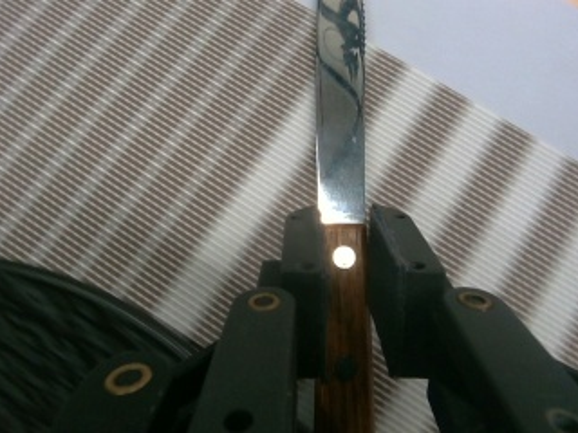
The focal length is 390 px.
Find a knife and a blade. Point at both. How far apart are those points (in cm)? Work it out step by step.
Knife: at (344, 383), depth ≈ 8.5 cm
Blade: at (336, 193), depth ≈ 9.4 cm
Offset across the image ≈ 4.2 cm
Depth offset = 9.4 − 8.5 = 0.9 cm
Total distance = √(offset across the image² + depth offset²) = √(4.2² + 0.9²) = 4.3 cm
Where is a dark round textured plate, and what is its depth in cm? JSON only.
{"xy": [26, 327], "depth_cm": 8.8}
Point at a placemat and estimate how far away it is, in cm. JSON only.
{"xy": [121, 148], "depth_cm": 11.7}
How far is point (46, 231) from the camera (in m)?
0.112
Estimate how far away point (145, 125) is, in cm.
11.9
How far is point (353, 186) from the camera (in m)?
0.095
